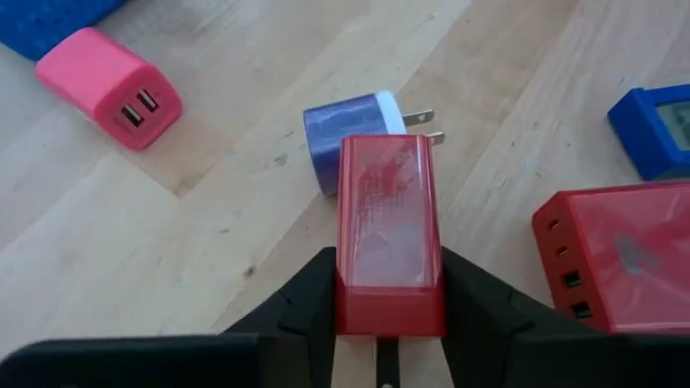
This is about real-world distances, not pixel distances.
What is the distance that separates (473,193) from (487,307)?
79mm

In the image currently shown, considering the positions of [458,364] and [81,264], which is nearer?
[458,364]

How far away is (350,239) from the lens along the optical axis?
8.8 cm

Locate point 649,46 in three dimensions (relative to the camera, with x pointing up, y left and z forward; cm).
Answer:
(7.2, -14.4, 16.5)

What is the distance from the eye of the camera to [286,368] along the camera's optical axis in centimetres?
4.8

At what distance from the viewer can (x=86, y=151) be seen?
6.15 inches

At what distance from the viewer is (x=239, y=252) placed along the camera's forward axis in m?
0.133

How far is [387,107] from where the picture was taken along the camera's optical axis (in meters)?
0.119

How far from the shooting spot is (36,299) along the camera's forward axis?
0.129 m

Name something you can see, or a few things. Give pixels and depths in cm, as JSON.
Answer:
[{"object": "pink charger", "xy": [108, 87], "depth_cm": 13.2}, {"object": "small purple plug adapter", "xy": [343, 116], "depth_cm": 11.8}, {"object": "red block", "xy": [389, 233], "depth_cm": 8.7}, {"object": "wider red charger", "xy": [619, 253], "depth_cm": 9.9}]

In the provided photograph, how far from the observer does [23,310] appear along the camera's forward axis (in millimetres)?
127

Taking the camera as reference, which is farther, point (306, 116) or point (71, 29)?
point (71, 29)

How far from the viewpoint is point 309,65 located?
0.561 feet

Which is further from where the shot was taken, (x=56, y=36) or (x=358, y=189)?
(x=56, y=36)

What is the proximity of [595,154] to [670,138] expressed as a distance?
0.023m

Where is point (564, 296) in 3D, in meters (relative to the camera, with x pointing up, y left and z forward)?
(-0.032, -0.070, 0.112)

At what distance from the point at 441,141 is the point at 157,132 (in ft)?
0.413

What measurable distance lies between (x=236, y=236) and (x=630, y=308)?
0.417 feet
